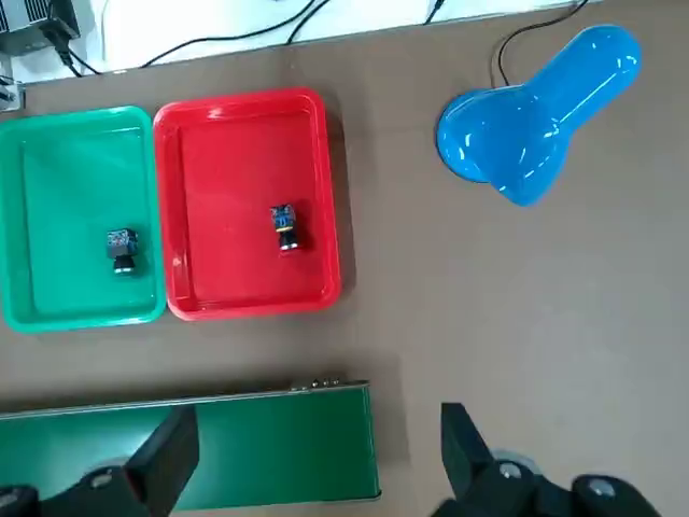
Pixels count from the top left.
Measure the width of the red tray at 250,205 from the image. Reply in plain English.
Around 26.6 cm across.
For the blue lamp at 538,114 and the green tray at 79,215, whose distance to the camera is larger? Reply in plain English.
The green tray, it's more distant.
